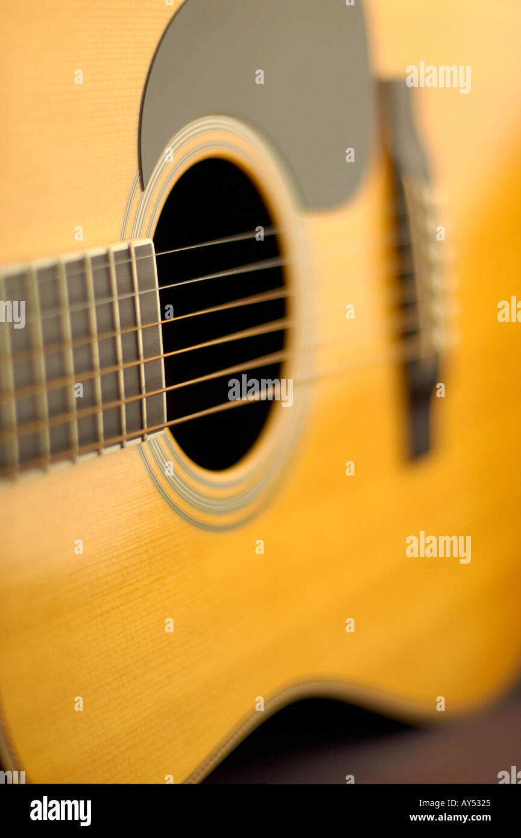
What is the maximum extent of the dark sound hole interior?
Around 10.0 centimetres.
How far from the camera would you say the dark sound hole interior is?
Around 36.1 centimetres.
